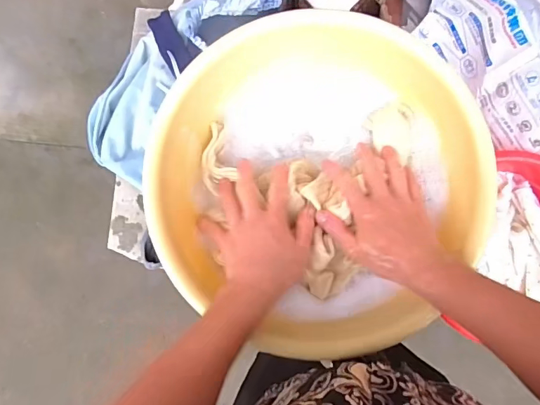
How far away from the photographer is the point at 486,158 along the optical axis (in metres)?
0.486

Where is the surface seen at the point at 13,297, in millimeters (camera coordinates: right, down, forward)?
(-796, 292, 1381)

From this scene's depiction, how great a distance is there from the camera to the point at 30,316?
1373 mm

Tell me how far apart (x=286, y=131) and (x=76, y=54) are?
1.278 metres

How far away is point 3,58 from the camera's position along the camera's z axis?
1.537 metres

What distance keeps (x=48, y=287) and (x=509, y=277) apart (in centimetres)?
126.4

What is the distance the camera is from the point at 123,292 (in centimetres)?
139.0

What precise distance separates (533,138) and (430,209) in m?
0.362

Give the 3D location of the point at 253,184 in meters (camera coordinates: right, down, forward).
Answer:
(-0.020, -0.023, 0.554)

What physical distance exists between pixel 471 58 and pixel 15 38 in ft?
4.957

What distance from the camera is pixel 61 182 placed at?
1.452m

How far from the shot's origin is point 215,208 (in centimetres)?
56.9

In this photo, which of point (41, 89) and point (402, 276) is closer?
point (402, 276)

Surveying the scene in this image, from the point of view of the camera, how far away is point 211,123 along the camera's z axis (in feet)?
1.908

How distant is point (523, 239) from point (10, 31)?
1.717m

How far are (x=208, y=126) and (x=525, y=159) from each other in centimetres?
59.7

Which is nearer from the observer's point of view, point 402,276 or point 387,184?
point 402,276

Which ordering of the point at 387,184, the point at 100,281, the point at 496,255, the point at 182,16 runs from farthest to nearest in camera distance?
1. the point at 100,281
2. the point at 182,16
3. the point at 496,255
4. the point at 387,184

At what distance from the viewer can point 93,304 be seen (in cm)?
138.9

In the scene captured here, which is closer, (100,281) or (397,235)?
(397,235)

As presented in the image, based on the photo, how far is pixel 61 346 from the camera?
1.372 meters

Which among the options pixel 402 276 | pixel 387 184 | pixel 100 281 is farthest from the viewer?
pixel 100 281

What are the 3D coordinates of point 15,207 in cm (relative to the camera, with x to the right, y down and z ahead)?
(-82.7, 1.4, 142.6)
